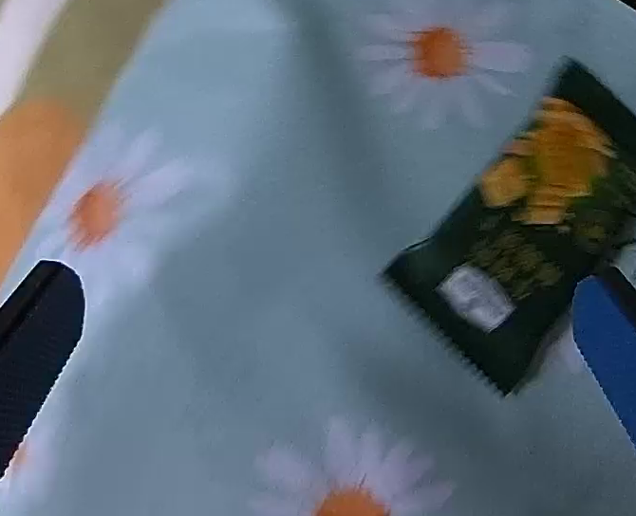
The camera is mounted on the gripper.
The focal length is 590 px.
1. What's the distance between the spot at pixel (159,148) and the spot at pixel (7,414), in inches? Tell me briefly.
Around 5.7 in, point to point.
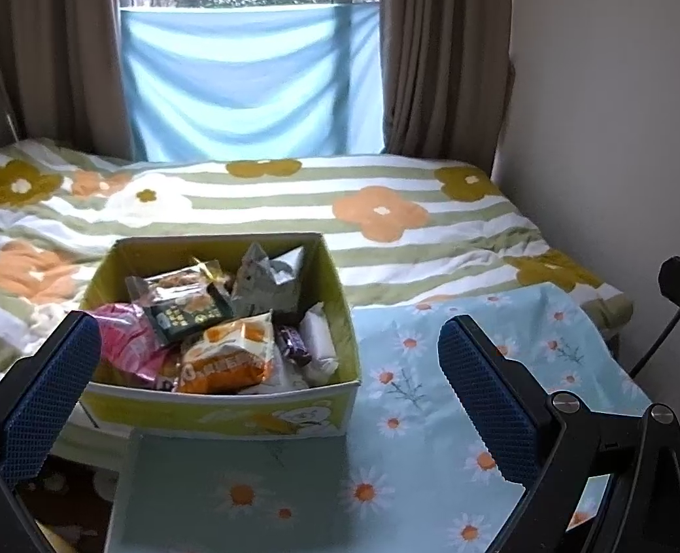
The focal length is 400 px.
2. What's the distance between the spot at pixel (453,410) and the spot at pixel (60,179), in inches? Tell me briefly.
Around 59.7 in, point to point.
